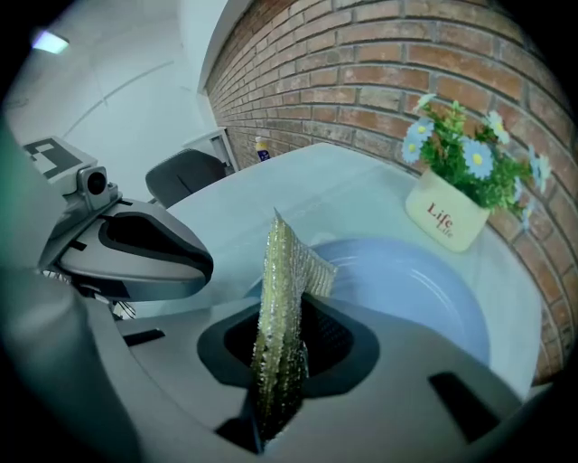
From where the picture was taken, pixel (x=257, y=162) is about 108 centimetres away.
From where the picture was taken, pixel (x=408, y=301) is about 10 centimetres away.
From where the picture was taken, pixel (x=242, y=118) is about 87 centimetres away.
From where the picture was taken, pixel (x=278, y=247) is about 7 centimetres away.
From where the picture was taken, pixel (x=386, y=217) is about 18 centimetres away.
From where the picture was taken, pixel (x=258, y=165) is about 34 centimetres away.
